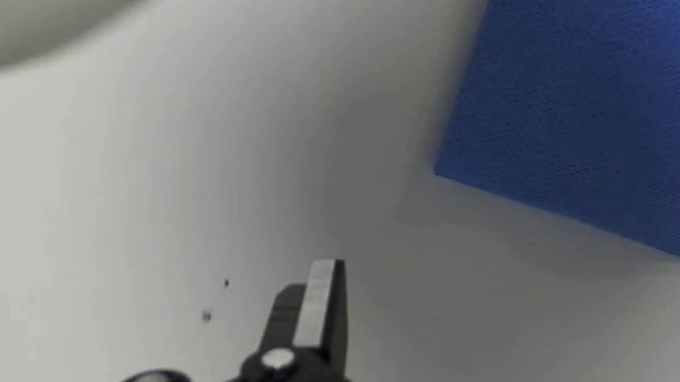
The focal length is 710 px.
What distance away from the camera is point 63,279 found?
1.176ft

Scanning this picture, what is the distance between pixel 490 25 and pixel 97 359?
25.7 centimetres

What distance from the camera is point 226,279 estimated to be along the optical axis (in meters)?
0.358

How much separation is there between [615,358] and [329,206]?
0.171 meters

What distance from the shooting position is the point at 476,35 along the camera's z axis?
0.345m

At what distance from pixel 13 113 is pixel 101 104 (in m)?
0.041

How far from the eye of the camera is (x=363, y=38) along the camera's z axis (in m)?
0.345

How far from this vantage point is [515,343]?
362mm

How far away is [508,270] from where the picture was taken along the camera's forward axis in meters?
0.357

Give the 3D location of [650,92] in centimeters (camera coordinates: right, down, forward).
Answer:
(15.6, -5.0, 34.3)

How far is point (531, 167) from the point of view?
0.345 metres

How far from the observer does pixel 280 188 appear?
353mm

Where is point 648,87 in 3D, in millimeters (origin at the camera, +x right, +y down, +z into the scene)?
(155, -52, 343)

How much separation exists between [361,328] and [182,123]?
5.35 inches

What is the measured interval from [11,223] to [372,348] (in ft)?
0.613

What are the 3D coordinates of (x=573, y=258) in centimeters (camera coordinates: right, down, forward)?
(12.1, 3.5, 35.7)

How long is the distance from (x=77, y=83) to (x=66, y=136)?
0.085 feet

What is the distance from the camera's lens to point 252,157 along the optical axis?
13.81 inches
